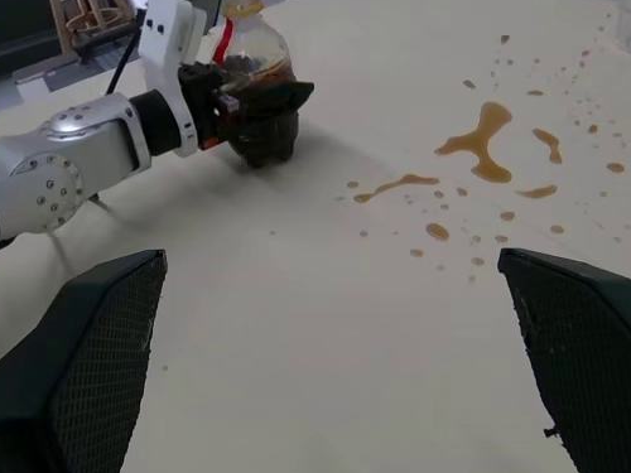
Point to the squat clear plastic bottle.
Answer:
(250, 46)

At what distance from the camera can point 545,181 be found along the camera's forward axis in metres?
0.39

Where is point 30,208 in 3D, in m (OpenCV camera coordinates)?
(-0.181, -0.017, 0.306)

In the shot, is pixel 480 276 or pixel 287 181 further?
pixel 287 181

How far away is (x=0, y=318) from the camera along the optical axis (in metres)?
0.35

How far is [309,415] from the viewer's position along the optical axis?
0.27 m

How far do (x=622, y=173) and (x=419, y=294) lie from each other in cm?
19.4

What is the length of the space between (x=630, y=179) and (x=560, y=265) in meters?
0.35

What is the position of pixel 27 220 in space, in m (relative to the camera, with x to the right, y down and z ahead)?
(-0.184, -0.010, 0.308)

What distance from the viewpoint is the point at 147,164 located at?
1.183ft

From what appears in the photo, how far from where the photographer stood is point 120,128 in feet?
1.10

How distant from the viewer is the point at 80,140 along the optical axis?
32.1cm

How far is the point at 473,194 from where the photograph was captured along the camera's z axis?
385 millimetres

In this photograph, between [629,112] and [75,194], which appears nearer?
[75,194]

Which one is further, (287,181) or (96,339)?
(287,181)

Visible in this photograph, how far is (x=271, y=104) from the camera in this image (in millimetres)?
395

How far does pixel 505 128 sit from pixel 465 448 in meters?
0.29
